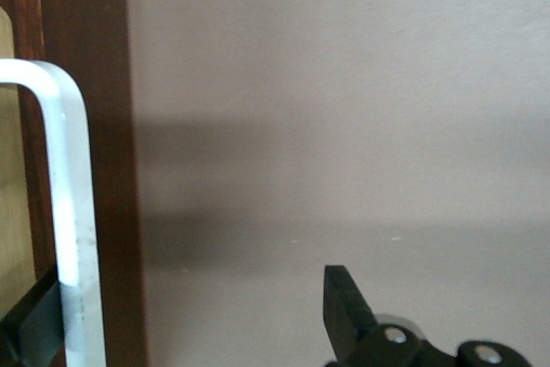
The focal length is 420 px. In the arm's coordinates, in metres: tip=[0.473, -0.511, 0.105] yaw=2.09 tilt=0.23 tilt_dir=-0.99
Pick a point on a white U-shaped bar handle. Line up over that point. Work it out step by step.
White U-shaped bar handle: pixel (56, 91)
Spot straight below the gripper: (249, 211)
Gap right in the picture ≈ -0.032 m
Gap up in the picture ≈ 0.078 m
Picture right, in the arm's axes = (cos(yaw), sin(yaw)) = (cos(2.09), sin(2.09)) = (-0.496, 0.868)
Picture up, in the arm's axes = (-sin(yaw), cos(yaw)) = (-0.868, -0.496)
Move = gap right × picture right + gap up × picture up = -0.032 × (-0.496, 0.868) + 0.078 × (-0.868, -0.496) = (-0.052, -0.066) m
Target = tip + move = (0.473, -0.511) + (-0.052, -0.066) = (0.421, -0.577) m
Length of the move = √((-0.052)² + (-0.066)²) = 0.084 m
Lined up to begin with (within 0.02 m)? 0.084 ≥ 0.02, so no
